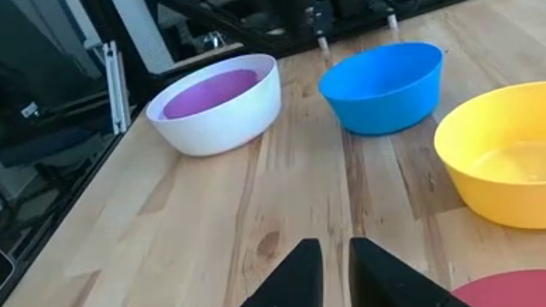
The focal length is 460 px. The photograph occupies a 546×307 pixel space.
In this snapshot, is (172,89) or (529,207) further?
(172,89)

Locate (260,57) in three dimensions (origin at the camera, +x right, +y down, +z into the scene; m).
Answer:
(-0.015, -0.120, 0.582)

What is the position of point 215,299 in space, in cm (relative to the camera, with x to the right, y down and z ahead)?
(-4.0, 10.3, 32.2)

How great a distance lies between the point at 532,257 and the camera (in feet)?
0.836

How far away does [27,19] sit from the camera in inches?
92.60

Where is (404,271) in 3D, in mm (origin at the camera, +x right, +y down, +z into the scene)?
(24, 22, 83)

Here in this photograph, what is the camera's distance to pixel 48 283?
41.5 centimetres

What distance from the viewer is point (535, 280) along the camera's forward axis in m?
0.194

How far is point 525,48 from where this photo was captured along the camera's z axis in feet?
1.568

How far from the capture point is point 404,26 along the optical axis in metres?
0.667

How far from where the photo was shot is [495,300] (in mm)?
198

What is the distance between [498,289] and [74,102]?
83.3cm

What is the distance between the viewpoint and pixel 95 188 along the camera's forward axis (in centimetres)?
55.7

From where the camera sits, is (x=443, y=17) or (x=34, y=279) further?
(x=443, y=17)

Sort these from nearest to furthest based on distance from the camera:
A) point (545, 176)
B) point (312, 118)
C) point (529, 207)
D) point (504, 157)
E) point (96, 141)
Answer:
point (529, 207) → point (545, 176) → point (504, 157) → point (312, 118) → point (96, 141)

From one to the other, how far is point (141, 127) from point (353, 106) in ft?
1.244

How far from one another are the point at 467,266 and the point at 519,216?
0.043m

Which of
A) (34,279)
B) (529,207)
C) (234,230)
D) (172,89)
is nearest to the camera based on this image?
(529,207)

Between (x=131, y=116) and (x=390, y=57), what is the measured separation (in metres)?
0.437

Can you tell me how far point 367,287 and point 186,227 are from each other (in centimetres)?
34.5

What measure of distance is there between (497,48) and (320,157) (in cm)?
24.6

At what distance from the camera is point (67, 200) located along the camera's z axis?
1.788 feet

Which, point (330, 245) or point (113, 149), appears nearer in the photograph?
point (330, 245)
